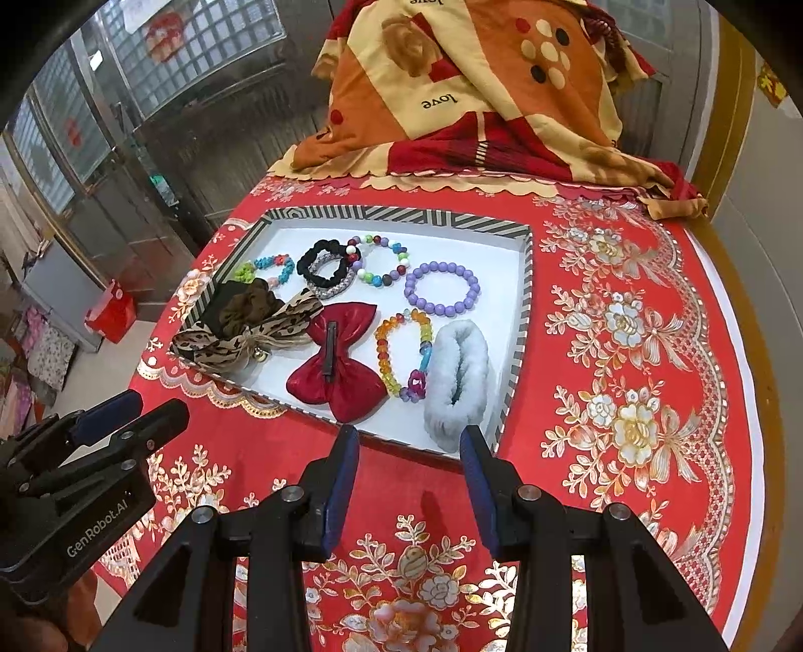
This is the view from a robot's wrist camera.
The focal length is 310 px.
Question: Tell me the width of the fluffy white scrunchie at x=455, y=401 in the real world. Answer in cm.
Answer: The fluffy white scrunchie at x=455, y=401: about 3.8 cm.

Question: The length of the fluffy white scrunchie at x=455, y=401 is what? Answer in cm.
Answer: I'd guess 9.1 cm.

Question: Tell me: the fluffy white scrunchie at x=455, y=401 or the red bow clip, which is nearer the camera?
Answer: The fluffy white scrunchie.

